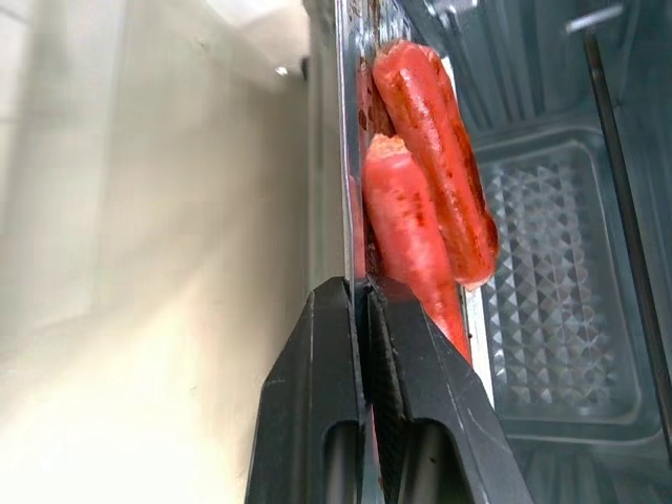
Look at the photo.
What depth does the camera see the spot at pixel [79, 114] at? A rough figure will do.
about 156 millimeters
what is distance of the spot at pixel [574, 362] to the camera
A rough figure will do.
about 246 millimeters
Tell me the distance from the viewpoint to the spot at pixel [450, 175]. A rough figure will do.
about 139 millimeters
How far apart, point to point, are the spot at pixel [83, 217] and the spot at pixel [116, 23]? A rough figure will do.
about 92 millimeters
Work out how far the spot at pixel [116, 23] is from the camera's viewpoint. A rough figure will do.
about 179 millimeters
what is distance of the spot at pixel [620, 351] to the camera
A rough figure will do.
about 224 millimeters
